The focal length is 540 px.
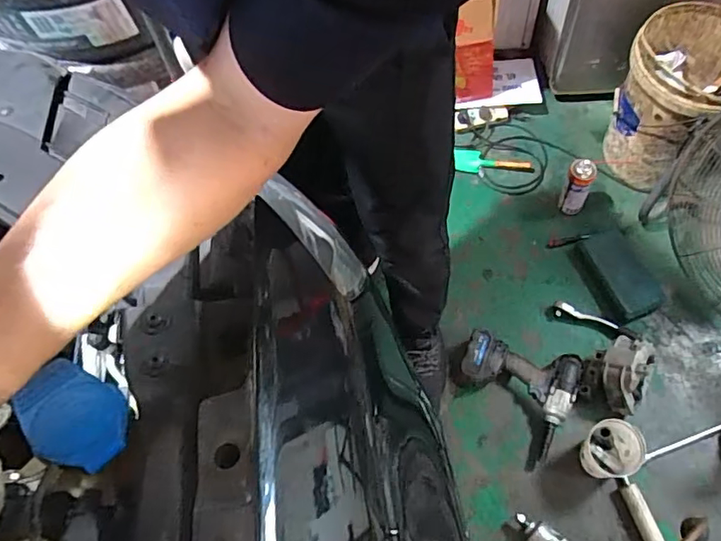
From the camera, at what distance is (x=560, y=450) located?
3.706ft

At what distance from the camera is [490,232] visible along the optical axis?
1347mm

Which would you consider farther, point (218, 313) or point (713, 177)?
point (713, 177)

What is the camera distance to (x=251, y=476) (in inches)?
14.00

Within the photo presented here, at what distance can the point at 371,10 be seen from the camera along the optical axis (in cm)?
28.3

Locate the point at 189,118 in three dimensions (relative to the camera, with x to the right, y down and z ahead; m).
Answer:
(-0.108, -0.099, 0.378)

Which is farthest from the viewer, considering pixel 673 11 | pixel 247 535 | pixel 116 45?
pixel 116 45

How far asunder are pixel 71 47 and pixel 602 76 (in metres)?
1.288

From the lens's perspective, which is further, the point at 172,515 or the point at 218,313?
the point at 218,313

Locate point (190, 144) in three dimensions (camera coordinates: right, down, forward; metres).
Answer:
(-0.107, -0.082, 0.375)

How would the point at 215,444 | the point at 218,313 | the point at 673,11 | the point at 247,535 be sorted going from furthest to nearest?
the point at 673,11, the point at 218,313, the point at 215,444, the point at 247,535

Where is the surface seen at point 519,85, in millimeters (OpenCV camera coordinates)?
(444, -513, 1451)

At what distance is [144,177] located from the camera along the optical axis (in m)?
0.379

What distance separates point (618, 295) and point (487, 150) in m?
0.524

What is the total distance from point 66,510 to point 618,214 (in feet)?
4.196

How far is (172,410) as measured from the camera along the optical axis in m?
0.416

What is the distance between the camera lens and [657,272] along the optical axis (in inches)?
47.24

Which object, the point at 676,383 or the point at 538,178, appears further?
the point at 538,178

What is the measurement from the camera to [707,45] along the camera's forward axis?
1.131 m

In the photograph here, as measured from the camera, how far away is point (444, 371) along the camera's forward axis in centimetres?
119.4

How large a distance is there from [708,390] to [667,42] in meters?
0.825

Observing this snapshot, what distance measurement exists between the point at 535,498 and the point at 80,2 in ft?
4.652

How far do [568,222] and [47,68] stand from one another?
109.8 centimetres
